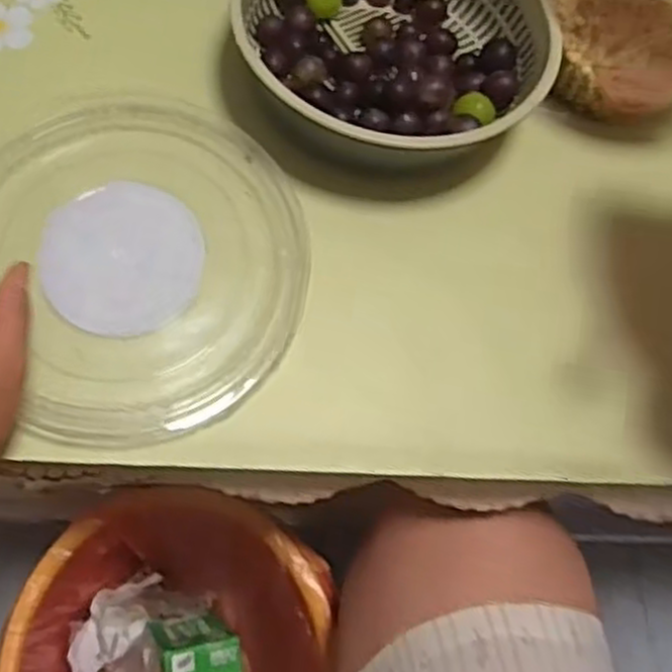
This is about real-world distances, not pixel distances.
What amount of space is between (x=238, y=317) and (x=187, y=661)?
32.5 cm

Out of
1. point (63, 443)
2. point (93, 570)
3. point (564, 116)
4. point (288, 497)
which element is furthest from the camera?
point (93, 570)

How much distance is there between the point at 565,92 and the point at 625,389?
22.3 centimetres

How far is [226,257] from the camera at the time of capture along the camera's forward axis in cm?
51.0

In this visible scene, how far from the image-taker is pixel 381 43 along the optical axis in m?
0.56

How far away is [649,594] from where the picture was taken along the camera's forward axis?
101.3 centimetres

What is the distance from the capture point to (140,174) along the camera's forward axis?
51.8cm

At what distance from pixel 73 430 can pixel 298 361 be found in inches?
5.51

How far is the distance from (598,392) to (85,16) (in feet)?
1.49

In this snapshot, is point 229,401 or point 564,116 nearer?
point 229,401

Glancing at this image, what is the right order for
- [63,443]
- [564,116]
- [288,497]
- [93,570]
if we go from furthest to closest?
[93,570]
[564,116]
[288,497]
[63,443]

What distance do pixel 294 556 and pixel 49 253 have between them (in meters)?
0.33

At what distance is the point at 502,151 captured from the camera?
56.4cm

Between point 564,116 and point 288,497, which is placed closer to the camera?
point 288,497

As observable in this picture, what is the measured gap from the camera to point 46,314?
0.47 m

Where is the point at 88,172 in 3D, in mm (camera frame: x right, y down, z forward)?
(-175, -115, 513)

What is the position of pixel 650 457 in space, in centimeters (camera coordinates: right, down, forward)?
(18.0, 6.2, 51.6)

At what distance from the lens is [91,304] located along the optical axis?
1.570 feet

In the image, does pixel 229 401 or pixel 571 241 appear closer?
pixel 229 401

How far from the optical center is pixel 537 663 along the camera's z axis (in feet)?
1.74

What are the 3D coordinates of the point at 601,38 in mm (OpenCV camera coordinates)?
(178, -203, 518)

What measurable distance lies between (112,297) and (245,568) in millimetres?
310

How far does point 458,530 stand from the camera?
1.845ft
